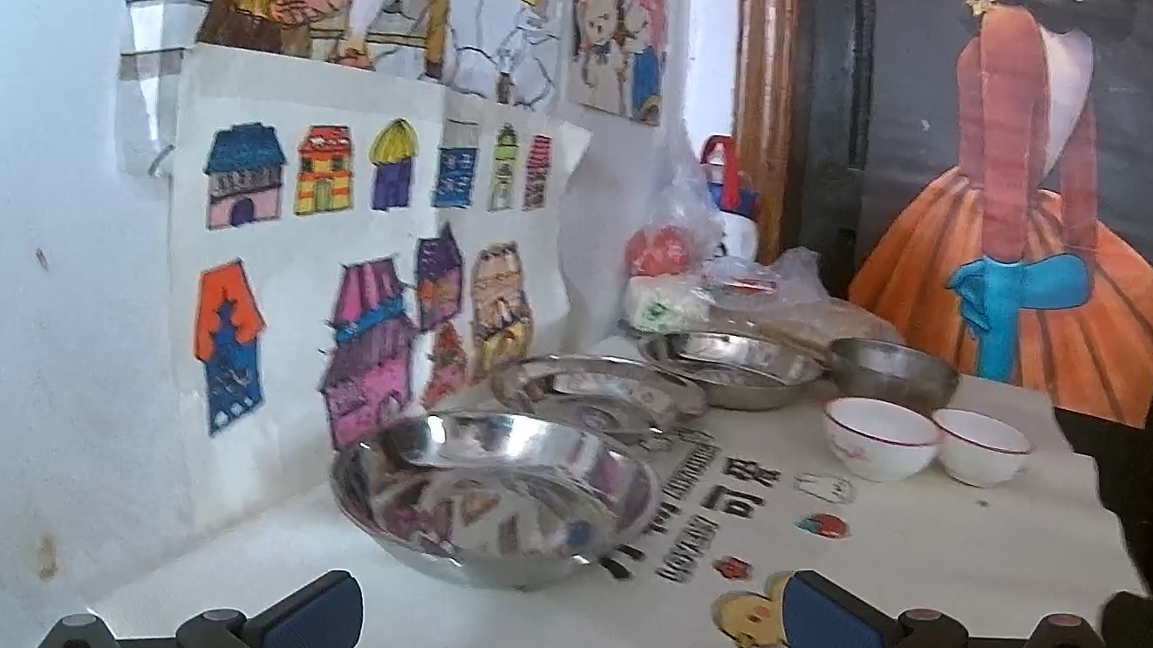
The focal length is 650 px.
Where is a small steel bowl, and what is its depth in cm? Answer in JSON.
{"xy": [625, 399], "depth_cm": 52.6}
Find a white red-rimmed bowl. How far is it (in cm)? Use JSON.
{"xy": [887, 450], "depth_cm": 40.0}
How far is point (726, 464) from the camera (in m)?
0.43
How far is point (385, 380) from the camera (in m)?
0.40
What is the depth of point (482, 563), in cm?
27.2
